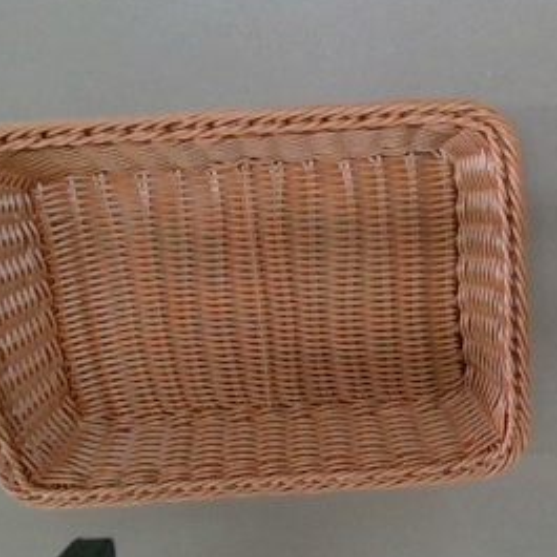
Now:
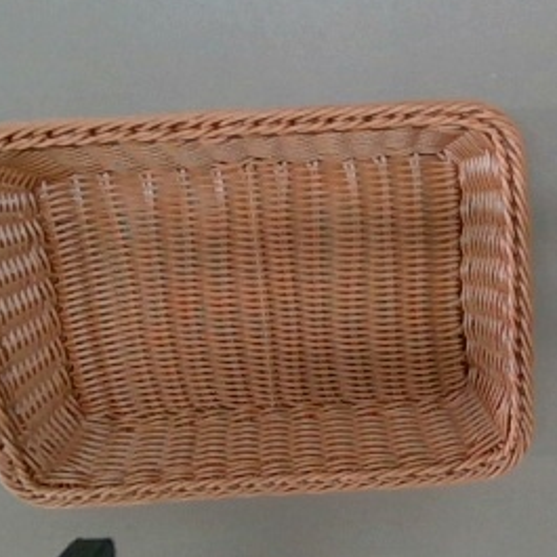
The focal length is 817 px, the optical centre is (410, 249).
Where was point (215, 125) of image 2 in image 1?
[210, 124]
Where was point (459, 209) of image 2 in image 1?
[455, 207]
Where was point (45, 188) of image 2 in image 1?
[40, 188]
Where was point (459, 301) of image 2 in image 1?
[455, 300]
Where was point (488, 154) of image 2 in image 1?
[483, 152]
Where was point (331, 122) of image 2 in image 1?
[325, 122]
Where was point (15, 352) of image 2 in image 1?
[11, 353]
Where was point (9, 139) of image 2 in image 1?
[4, 140]
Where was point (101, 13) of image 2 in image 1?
[96, 14]
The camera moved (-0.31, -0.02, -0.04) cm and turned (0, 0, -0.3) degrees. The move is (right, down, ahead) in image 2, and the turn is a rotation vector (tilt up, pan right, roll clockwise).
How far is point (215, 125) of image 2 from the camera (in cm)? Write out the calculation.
In image 1: (210, 124)
Lens distortion: small
With the camera's turn undone = (210, 124) rotated by (0, 0, 0.3) degrees = (211, 123)
Disparity in x = 211 - 215 = -4 px, too small to triangulate
Depth by eye ≈ 46.8 cm
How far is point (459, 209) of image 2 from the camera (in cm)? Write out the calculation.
In image 1: (455, 207)
Lens distortion: small
With the camera's turn undone = (455, 207) rotated by (0, 0, 0.3) degrees = (455, 207)
Disparity in x = 455 - 459 = -4 px, too small to triangulate
Depth by eye ≈ 54.2 cm
